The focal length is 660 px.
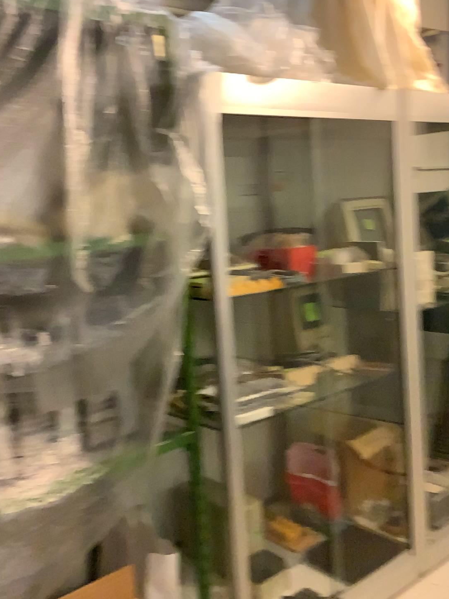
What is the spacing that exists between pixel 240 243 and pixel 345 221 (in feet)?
1.56

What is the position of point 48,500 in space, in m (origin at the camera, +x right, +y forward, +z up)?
(-0.46, 1.75, -0.52)

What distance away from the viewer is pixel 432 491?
10.6 ft

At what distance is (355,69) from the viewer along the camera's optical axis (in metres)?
2.54

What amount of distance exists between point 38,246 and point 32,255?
6 cm

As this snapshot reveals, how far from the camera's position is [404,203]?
2.82m

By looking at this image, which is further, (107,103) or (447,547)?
(447,547)

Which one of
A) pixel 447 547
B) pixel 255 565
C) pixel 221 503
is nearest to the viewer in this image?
pixel 255 565

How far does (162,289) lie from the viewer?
6.28ft

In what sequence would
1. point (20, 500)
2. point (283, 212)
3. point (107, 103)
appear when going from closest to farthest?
1. point (20, 500)
2. point (107, 103)
3. point (283, 212)

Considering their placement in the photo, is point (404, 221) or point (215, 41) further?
point (404, 221)

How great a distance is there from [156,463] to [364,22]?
1.90 metres

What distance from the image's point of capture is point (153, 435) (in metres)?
2.06

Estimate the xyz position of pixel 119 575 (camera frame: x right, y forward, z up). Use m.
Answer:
(-0.31, 2.03, -0.82)

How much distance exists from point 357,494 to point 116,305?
64.9 inches

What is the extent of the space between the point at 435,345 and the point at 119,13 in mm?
2570

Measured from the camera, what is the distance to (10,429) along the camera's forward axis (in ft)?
6.11

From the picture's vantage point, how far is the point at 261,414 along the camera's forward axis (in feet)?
6.98

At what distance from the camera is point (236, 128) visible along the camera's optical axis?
2906mm

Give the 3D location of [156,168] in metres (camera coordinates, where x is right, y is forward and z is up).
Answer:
(-0.21, 2.01, 0.40)

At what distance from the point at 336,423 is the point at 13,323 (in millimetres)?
2095

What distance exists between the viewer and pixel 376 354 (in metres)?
3.68
